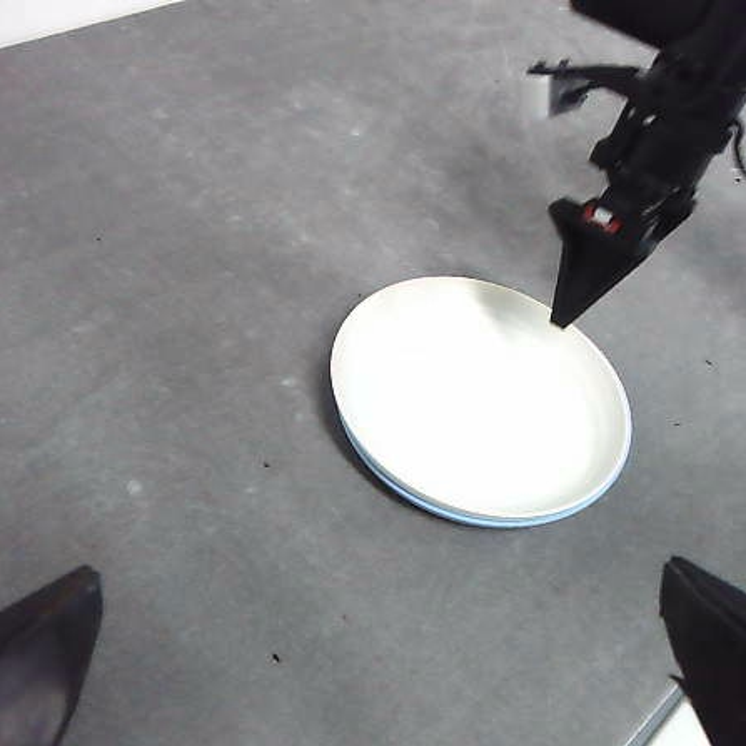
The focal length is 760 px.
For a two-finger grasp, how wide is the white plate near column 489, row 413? 20.2 cm
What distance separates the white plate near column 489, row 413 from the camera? 51.8 cm
